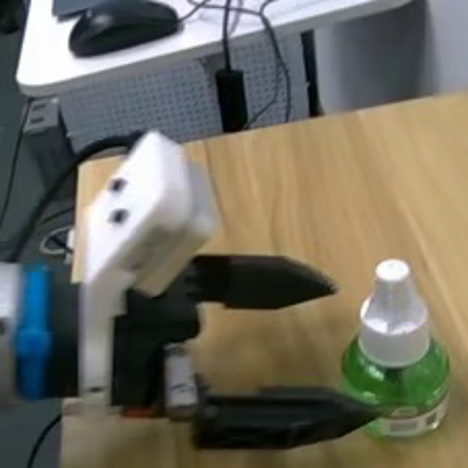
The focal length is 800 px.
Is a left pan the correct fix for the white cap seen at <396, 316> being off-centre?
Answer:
no
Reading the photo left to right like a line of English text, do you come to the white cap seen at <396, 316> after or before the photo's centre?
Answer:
after
